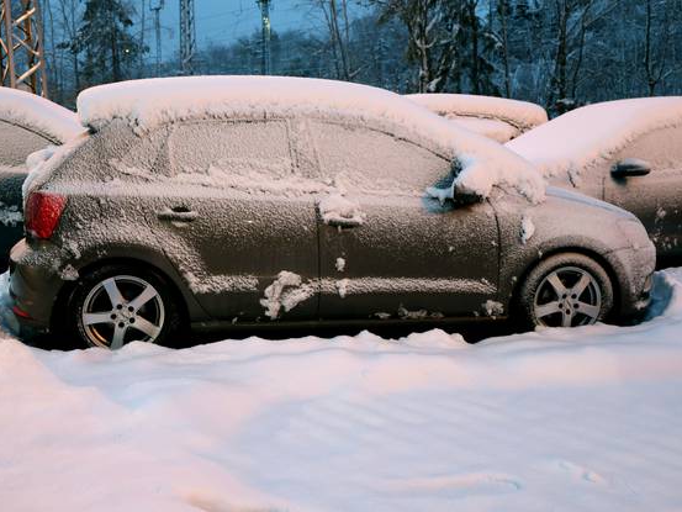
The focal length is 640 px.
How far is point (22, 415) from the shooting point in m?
2.72

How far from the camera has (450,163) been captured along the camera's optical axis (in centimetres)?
403

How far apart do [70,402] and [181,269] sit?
111cm

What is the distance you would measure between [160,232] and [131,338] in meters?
0.66

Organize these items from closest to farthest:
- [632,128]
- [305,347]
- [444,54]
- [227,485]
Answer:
[227,485], [305,347], [632,128], [444,54]

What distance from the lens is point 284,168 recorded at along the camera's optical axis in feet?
12.8

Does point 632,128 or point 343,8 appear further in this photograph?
point 343,8

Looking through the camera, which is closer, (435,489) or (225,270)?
(435,489)

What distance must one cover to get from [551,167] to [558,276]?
2090 mm

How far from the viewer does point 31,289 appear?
3685mm

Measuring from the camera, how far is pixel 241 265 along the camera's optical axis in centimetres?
382

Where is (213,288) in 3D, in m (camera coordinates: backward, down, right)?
(-3.79, 0.19, -0.76)

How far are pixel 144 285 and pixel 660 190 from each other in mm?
4574

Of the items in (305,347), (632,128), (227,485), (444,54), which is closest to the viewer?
(227,485)

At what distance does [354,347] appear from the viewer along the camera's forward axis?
363cm

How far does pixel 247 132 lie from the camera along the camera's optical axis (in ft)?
12.8

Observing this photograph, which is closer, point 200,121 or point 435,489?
point 435,489

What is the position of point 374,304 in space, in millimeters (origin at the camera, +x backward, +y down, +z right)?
(-3907, 296, 205)

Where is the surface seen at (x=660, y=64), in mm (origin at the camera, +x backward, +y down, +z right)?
(-29996, -9006, 15046)

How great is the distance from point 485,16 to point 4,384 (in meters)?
27.8

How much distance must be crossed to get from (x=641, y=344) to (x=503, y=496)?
1796 millimetres

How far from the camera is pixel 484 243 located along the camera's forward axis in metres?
3.97

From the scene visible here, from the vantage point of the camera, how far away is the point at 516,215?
403cm
